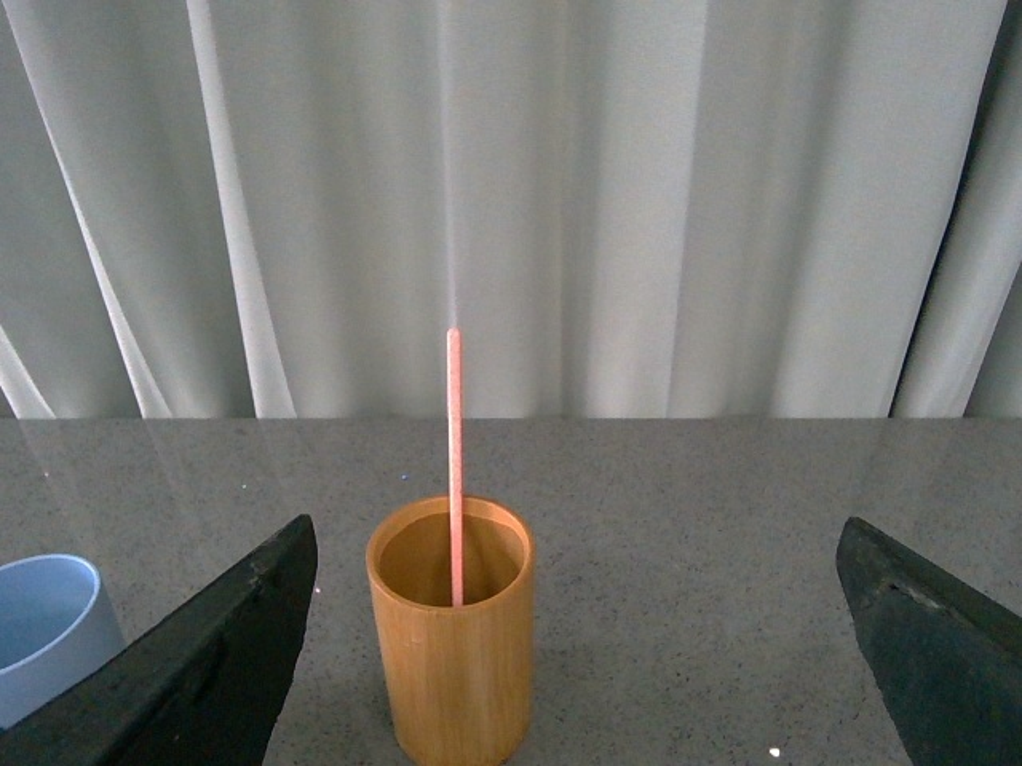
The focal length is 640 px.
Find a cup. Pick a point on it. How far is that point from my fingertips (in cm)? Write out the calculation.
Where the fingertips would meet: pixel (561, 533), depth ≈ 10.0 cm
Cup: pixel (455, 661), depth ≈ 29.3 cm
Forward = object depth - fingertip depth = 29.3 - 10.0 = 19.3 cm
Right of the fingertips ≈ -3.3 cm
Down from the fingertips ≈ 10.3 cm
Total distance = sqrt(forward^2 + right^2 + down^2) = sqrt(19.3^2 + (-3.3)^2 + 10.3^2) = 22.1 cm
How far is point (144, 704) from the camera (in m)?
0.062
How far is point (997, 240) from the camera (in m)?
0.548
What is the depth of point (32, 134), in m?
0.536
